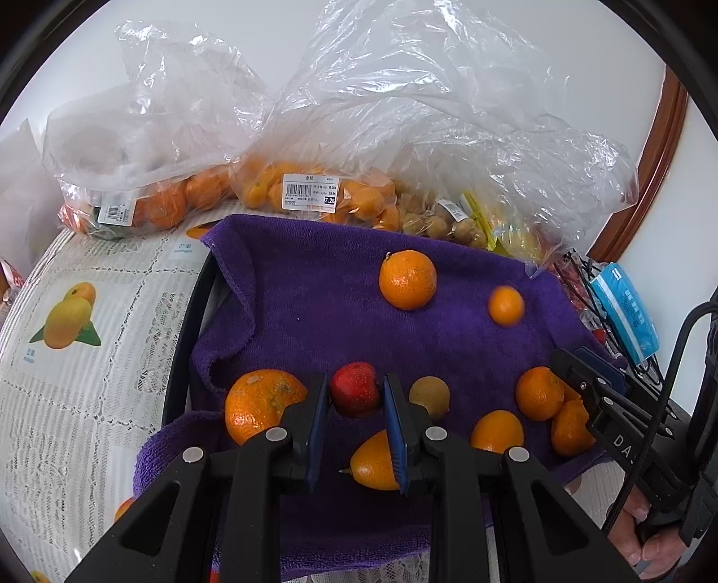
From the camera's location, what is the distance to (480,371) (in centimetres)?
18.6

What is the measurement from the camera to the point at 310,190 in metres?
0.245

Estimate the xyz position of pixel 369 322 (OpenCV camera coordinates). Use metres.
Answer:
(0.010, 0.007, 0.191)

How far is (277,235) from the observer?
0.192 metres

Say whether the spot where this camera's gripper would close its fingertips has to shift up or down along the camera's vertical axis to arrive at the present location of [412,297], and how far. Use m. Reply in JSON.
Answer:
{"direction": "up", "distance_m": 0.045}

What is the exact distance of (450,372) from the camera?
178 millimetres

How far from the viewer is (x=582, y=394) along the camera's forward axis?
0.400 ft

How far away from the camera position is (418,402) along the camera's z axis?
142 mm

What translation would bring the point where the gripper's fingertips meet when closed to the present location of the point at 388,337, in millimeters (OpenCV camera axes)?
(23, -17, 55)

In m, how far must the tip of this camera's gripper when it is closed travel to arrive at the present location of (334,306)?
0.074

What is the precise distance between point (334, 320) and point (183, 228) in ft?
0.553

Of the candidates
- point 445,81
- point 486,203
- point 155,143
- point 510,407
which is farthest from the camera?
point 486,203

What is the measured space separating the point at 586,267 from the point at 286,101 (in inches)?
19.51

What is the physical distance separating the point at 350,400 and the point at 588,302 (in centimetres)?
35.7

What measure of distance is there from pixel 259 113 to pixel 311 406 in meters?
0.160

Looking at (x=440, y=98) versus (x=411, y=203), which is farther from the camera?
(x=411, y=203)

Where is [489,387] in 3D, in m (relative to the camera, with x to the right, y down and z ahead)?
(0.097, 0.055, 0.177)

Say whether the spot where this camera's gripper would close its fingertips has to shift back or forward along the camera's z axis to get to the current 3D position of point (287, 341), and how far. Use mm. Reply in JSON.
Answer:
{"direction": "forward", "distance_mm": 34}

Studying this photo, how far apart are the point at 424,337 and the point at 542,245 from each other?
0.151m

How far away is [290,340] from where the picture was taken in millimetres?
166

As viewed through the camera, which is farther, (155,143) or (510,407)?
(510,407)

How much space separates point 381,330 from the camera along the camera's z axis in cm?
18.9

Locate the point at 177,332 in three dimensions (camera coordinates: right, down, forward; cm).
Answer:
(-11.3, 1.3, 15.0)

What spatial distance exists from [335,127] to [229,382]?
0.198m

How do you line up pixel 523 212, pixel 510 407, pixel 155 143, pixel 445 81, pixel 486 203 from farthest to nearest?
pixel 486 203
pixel 523 212
pixel 510 407
pixel 155 143
pixel 445 81

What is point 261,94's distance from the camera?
0.120m

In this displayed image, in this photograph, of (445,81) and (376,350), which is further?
(376,350)
